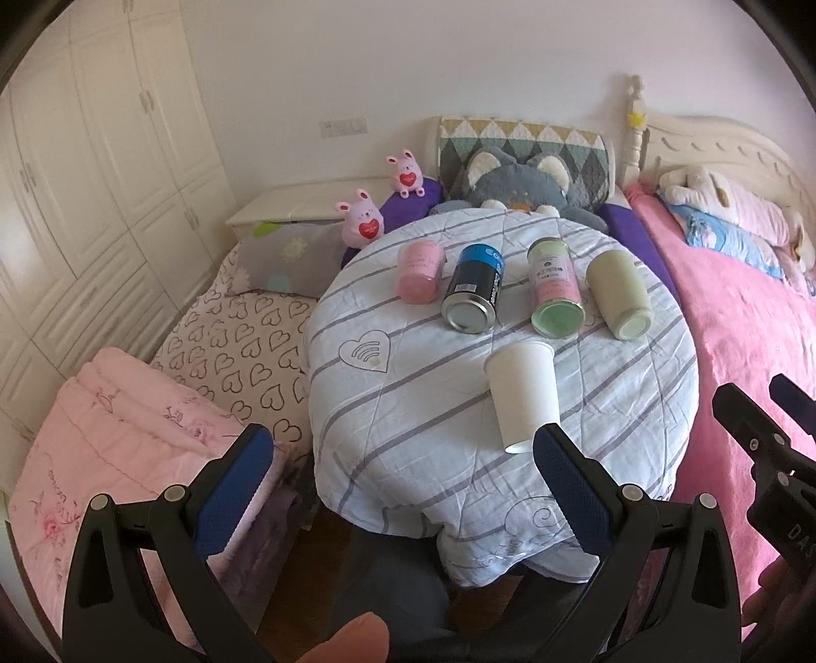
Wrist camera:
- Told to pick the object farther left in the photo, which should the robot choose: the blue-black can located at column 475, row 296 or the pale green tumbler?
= the blue-black can
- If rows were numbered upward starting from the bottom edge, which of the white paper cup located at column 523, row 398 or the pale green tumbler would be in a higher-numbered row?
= the pale green tumbler
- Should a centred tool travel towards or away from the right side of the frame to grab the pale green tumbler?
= towards
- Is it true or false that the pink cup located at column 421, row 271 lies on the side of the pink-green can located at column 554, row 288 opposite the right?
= true
